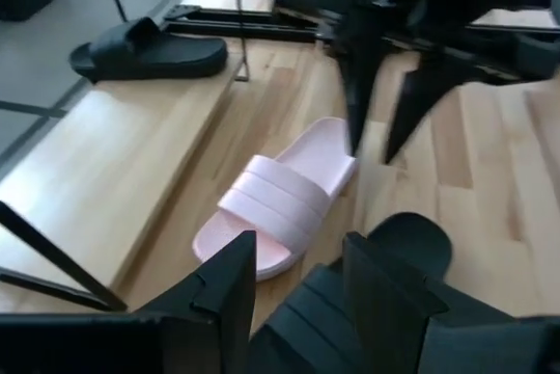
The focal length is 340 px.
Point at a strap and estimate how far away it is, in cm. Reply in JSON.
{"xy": [113, 48], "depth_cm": 47.3}
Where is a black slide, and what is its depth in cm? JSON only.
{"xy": [137, 52], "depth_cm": 48.9}
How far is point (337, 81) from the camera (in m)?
0.555
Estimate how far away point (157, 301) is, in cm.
6.5
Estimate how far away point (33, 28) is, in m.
2.685
